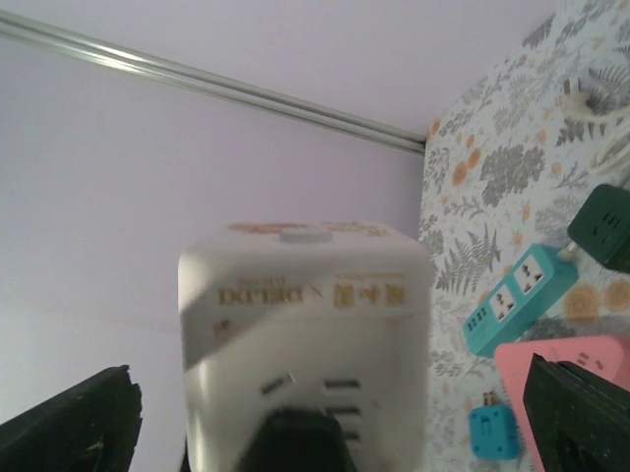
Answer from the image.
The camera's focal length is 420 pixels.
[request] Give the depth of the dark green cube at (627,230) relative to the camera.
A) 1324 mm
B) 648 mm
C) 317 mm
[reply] C) 317 mm
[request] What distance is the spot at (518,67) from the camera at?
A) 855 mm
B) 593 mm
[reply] B) 593 mm
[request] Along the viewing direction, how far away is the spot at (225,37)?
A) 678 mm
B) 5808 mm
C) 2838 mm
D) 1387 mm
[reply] A) 678 mm
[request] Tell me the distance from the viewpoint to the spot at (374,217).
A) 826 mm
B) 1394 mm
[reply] A) 826 mm
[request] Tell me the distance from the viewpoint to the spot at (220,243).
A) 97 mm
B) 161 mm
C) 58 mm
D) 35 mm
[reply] A) 97 mm
